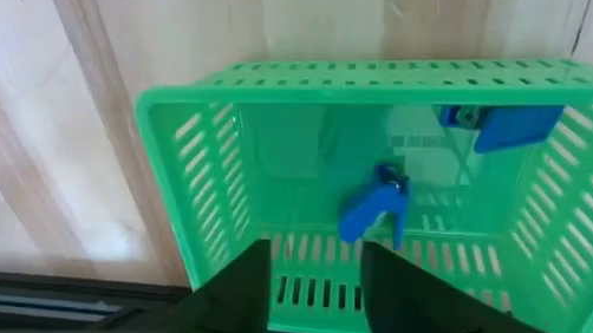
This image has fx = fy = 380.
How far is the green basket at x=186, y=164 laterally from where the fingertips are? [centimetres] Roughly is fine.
My estimate is 4 centimetres left.
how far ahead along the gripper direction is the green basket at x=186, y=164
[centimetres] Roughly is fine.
The green basket at x=186, y=164: 3 centimetres.
